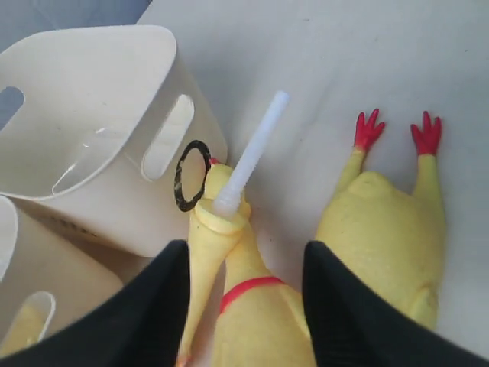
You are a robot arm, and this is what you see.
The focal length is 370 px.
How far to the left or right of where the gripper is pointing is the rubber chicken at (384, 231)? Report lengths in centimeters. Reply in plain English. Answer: To be in line with the rubber chicken at (384, 231), the fingertips should slide 8.6 cm to the right.
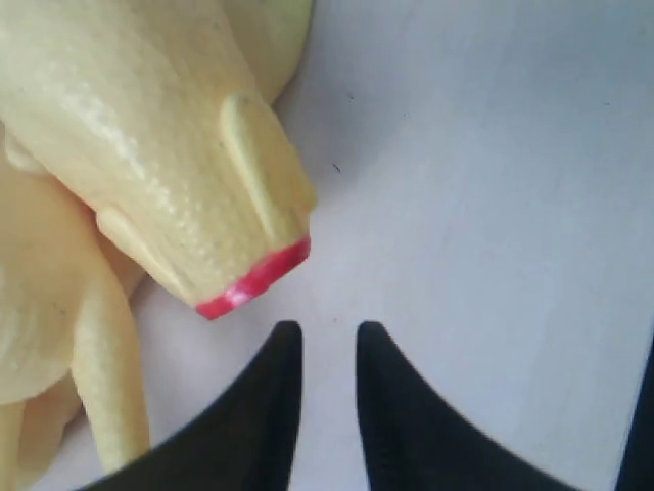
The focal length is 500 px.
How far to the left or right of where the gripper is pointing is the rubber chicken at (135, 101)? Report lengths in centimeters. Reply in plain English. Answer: To be in line with the rubber chicken at (135, 101), the fingertips should slide 5.8 cm to the left.
